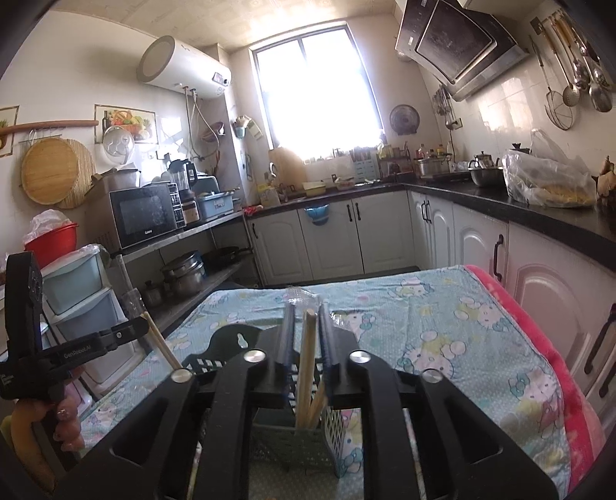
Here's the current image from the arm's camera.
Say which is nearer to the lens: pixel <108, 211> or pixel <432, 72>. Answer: pixel <108, 211>
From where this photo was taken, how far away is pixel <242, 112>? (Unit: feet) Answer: approx. 6.9 ft
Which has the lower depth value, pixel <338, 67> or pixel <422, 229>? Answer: pixel <422, 229>
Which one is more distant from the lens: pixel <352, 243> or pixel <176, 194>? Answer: pixel <352, 243>
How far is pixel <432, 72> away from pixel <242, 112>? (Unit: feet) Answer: approx. 6.1 ft
